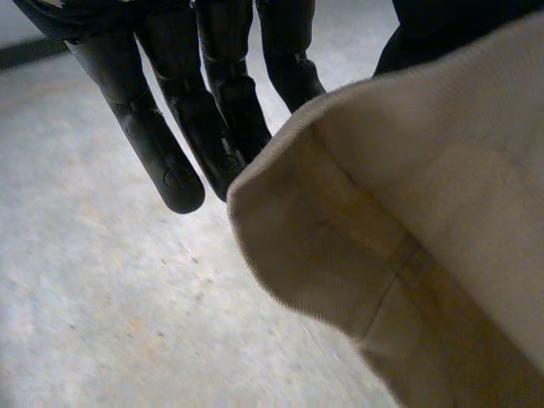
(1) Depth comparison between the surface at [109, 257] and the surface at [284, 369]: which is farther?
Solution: The surface at [109, 257]
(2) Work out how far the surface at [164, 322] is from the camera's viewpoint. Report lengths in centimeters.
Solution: About 66.3 cm
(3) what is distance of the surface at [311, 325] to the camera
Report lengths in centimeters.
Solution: About 67.2 cm
